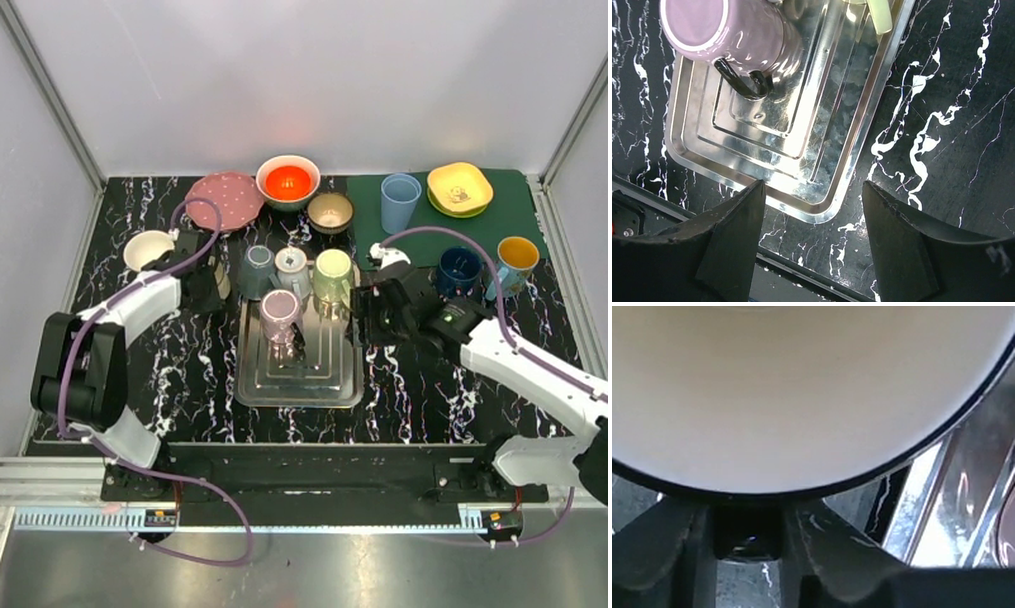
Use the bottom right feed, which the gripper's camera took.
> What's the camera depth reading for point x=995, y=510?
Close to 217 millimeters.
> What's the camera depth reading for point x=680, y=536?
Close to 90 millimeters.
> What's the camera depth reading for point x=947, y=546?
Close to 220 millimeters.
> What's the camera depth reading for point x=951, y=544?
Close to 221 millimeters.
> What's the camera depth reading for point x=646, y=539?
Close to 87 millimeters.
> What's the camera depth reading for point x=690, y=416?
Close to 107 millimeters.
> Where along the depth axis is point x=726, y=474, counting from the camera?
That's 102 millimeters.
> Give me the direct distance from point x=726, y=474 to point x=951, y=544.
Roughly 140 millimeters in a straight line.
